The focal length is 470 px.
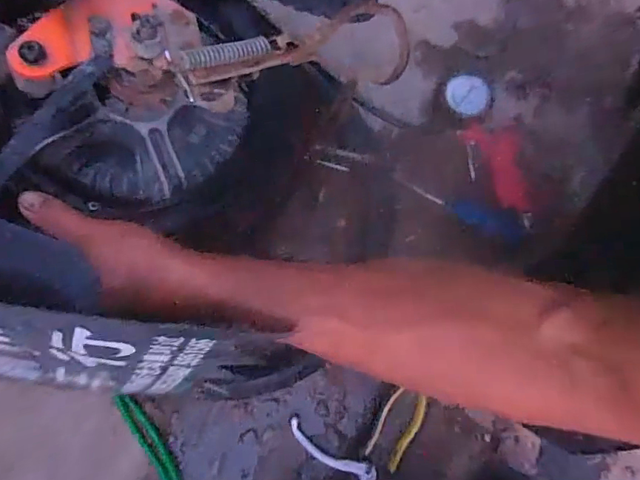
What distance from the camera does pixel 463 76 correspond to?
662 millimetres

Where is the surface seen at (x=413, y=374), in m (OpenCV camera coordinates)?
(0.055, 0.081, 0.290)

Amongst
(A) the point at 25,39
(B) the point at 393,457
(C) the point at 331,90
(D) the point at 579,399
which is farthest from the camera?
(C) the point at 331,90

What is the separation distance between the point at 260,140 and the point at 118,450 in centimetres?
41.8

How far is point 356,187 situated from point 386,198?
4.1 cm

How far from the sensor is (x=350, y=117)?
63.2cm

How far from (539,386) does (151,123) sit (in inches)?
13.27

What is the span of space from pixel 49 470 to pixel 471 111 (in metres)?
0.697

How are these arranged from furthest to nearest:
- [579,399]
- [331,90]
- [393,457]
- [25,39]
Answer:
[331,90] → [393,457] → [25,39] → [579,399]

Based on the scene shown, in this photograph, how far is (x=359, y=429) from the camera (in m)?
0.566

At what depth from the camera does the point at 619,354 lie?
0.258 metres

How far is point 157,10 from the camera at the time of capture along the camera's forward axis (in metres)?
0.364

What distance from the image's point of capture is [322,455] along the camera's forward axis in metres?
0.548

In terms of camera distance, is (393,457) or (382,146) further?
(382,146)

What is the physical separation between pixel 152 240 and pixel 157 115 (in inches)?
5.38

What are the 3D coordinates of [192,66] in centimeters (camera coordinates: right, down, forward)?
(-9.4, -12.8, 34.0)

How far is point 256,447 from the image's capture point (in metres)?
0.556

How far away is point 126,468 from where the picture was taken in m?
0.538

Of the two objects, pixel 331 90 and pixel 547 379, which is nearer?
pixel 547 379

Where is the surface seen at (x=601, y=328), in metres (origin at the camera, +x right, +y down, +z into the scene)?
(0.148, 0.047, 0.267)

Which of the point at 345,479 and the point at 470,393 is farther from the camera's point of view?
the point at 345,479

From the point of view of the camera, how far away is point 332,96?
0.627 metres

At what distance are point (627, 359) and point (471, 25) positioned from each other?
586 mm
